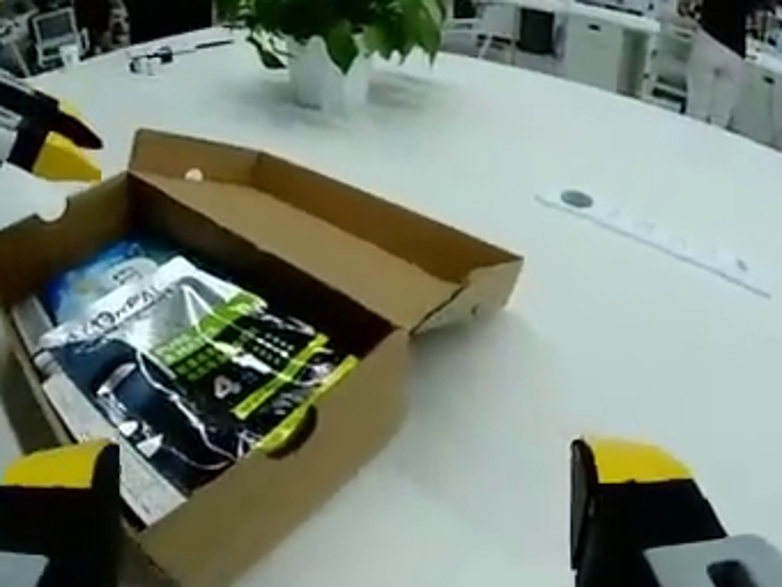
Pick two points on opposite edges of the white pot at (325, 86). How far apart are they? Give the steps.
Real size ≈ 13.9 cm
Edge pixels: (288, 64), (367, 90)
Size in pixels = √((367 − 288)² + (90 − 64)²) = 83 px
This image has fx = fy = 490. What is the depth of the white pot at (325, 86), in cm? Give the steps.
Depth = focal length × real size ÷ size in pixels = 490 × 13.9 ÷ 83 = 82.1 cm
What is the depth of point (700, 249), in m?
0.419
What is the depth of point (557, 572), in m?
0.187
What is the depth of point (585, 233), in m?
0.452
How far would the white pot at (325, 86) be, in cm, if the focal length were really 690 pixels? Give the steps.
Depth = focal length × real size ÷ size in pixels = 690 × 13.9 ÷ 83 = 115.6 cm
